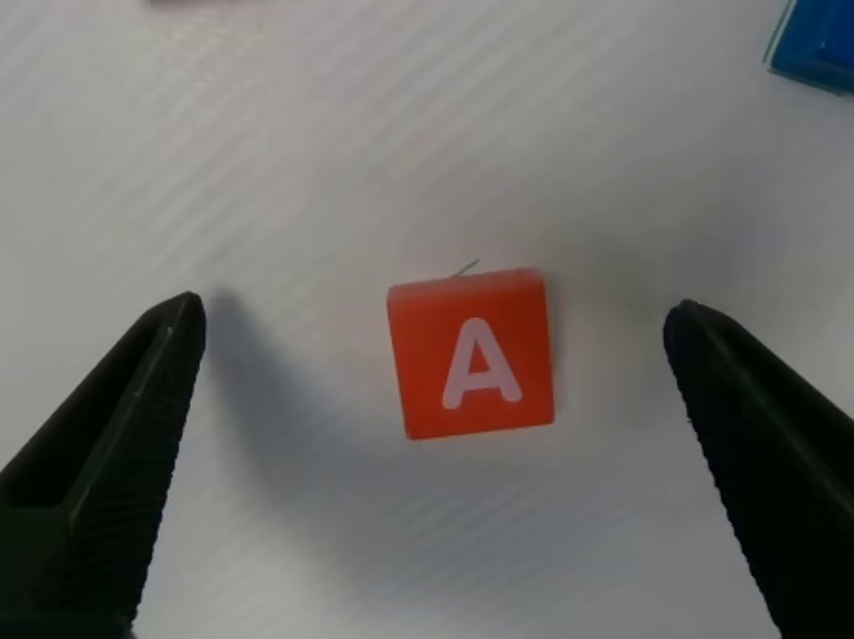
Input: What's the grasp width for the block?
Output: 2.9 cm
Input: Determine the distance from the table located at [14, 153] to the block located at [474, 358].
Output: 10.2 cm
